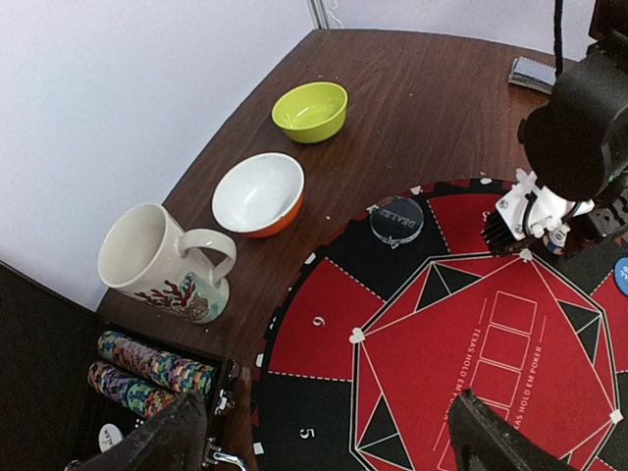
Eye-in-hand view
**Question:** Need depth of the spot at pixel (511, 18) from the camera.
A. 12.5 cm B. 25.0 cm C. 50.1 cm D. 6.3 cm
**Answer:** C. 50.1 cm

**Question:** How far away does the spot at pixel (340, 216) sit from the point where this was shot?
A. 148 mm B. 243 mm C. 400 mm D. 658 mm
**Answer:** C. 400 mm

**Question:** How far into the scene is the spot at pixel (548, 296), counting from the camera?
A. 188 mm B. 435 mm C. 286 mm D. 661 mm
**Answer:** C. 286 mm

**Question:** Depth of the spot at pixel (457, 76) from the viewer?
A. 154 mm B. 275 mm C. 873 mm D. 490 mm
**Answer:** D. 490 mm

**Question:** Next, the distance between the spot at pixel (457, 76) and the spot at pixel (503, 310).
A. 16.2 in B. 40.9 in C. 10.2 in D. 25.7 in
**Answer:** A. 16.2 in

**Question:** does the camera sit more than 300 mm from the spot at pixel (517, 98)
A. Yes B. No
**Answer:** A. Yes

